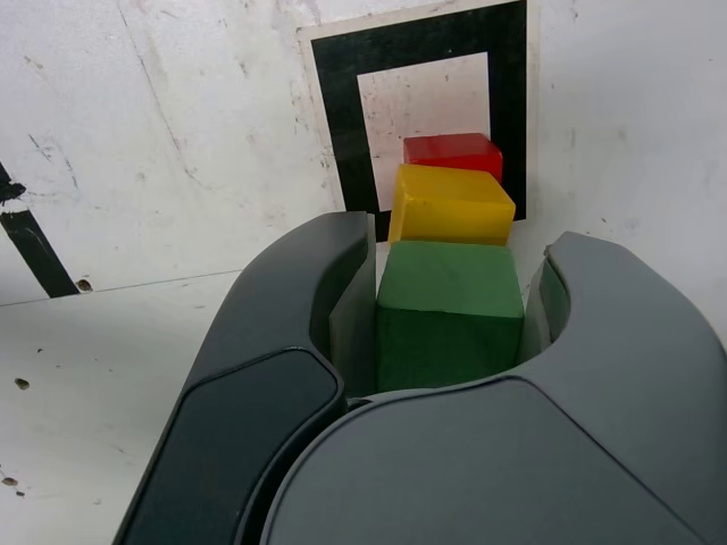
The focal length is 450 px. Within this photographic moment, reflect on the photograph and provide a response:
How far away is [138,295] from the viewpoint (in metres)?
0.267

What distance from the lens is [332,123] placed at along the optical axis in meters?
0.219

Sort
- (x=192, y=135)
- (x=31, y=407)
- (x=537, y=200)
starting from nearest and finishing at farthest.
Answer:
(x=192, y=135) → (x=537, y=200) → (x=31, y=407)

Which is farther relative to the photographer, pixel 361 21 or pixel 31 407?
pixel 31 407

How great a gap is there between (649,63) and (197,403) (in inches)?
9.59

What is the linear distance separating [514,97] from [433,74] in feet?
0.136

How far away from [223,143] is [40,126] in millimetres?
89

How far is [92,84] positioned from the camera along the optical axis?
0.208 meters

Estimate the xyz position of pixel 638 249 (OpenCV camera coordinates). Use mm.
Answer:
(163, -14, 258)

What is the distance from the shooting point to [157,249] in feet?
0.827

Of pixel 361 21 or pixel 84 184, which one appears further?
pixel 84 184

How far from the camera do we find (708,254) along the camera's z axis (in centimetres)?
26.0

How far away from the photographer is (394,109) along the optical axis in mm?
217

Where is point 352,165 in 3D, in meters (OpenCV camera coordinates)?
(-0.004, -0.056, 0.230)

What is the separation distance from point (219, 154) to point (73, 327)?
0.501ft

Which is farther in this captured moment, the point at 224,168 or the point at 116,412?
the point at 116,412

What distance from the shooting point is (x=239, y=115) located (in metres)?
0.217

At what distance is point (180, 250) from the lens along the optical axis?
0.828 ft

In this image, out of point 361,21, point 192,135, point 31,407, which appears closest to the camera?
point 361,21

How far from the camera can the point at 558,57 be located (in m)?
0.206

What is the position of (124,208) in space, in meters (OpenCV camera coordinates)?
(-0.128, -0.035, 0.239)

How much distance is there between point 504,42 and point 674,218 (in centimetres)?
14.1

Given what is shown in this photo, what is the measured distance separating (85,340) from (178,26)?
0.199 meters
